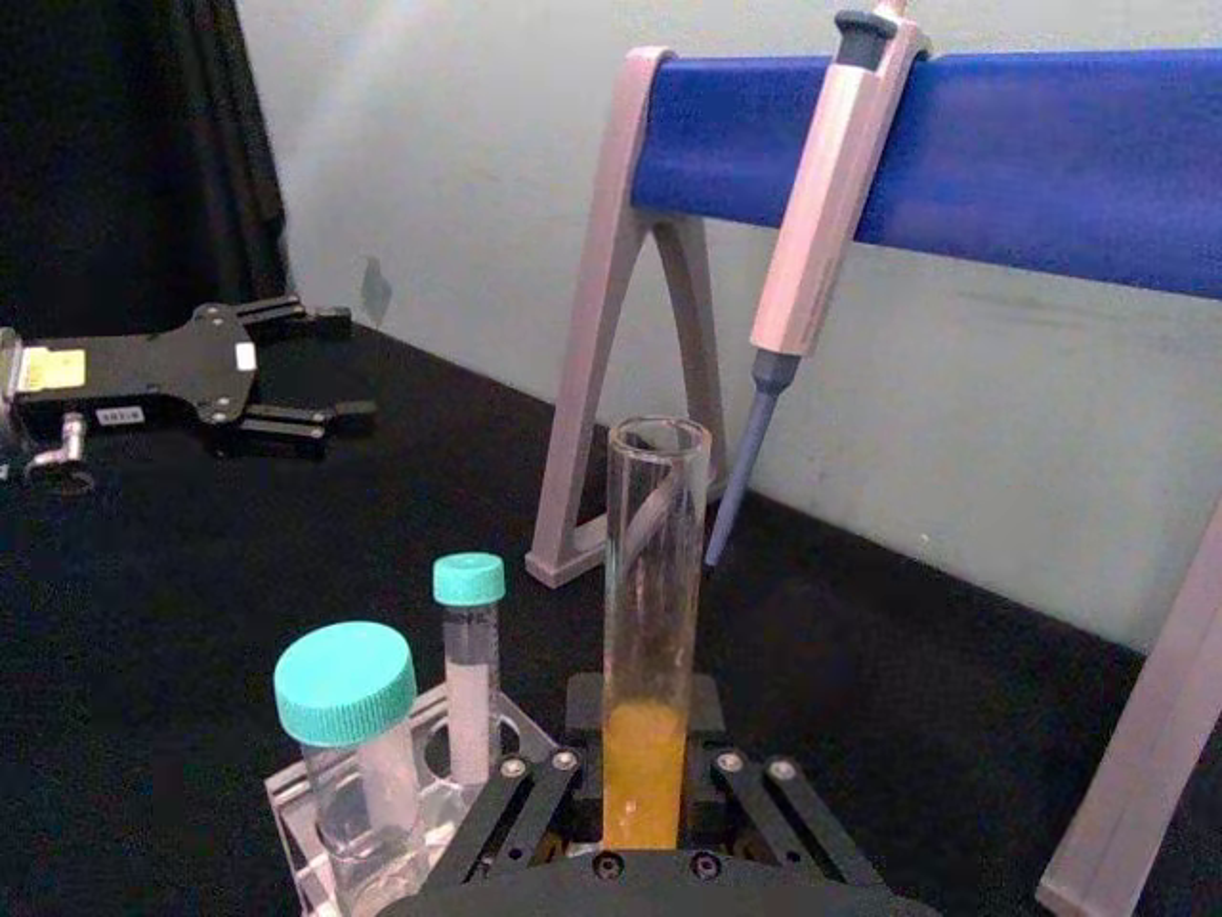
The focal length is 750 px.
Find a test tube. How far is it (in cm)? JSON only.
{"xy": [468, 581], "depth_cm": 22.1}
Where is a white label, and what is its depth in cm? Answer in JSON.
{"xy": [107, 415], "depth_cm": 33.5}
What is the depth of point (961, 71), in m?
0.26
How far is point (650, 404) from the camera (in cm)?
57.6
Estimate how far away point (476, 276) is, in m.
0.68
